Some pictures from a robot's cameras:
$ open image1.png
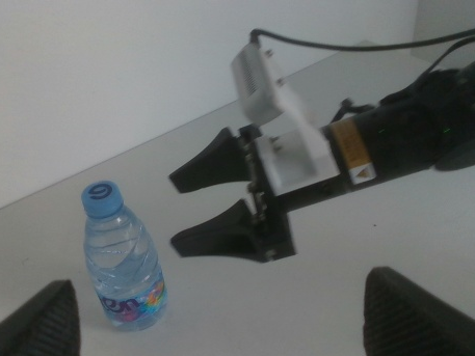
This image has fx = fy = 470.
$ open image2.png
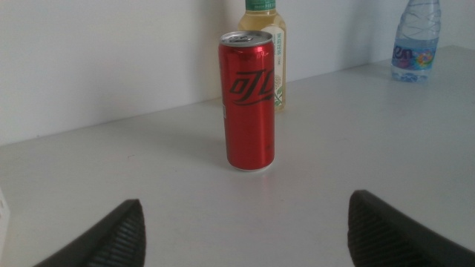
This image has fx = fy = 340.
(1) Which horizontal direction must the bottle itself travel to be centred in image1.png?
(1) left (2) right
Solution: 2
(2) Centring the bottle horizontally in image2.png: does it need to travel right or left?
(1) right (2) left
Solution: 2
